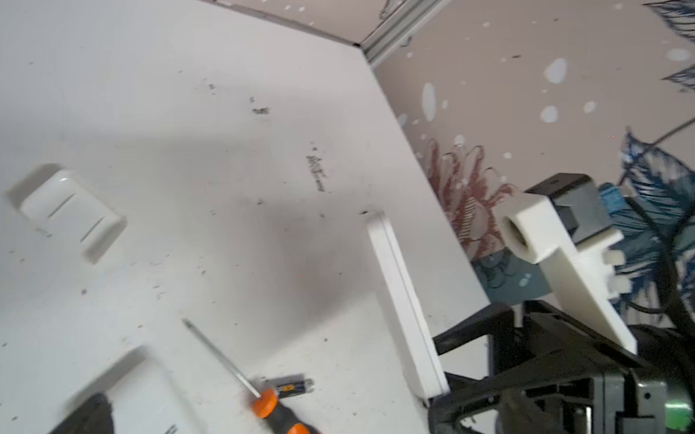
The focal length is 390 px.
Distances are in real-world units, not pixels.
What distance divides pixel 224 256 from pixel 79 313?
113mm

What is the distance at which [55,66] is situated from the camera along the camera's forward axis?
266mm

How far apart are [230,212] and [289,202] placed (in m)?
0.078

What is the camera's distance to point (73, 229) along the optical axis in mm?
236

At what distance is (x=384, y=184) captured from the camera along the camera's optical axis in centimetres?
57.5

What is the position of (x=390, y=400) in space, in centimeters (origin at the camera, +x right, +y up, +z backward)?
(3.8, -16.2, -40.0)

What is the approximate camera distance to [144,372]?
0.228 m

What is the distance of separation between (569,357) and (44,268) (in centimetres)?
29.0

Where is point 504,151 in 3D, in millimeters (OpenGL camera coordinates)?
(257, 106, -691)

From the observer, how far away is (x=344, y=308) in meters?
0.402

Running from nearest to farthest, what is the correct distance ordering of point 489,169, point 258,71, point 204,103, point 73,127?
point 73,127 < point 204,103 < point 258,71 < point 489,169

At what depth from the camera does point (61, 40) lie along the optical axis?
10.93 inches

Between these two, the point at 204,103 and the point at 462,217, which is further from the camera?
the point at 462,217

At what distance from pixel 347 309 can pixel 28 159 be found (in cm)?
29.3

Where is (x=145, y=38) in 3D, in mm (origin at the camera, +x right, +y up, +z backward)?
(-191, 158, -343)

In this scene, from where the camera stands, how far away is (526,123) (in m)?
0.665

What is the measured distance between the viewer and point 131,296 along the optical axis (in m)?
0.251

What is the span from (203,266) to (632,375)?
0.859ft

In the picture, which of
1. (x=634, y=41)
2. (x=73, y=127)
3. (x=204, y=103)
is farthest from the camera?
(x=634, y=41)

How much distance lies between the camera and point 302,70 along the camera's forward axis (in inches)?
20.99

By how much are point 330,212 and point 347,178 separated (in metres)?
0.071

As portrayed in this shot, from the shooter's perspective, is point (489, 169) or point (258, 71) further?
point (489, 169)

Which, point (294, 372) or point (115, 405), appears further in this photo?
point (294, 372)
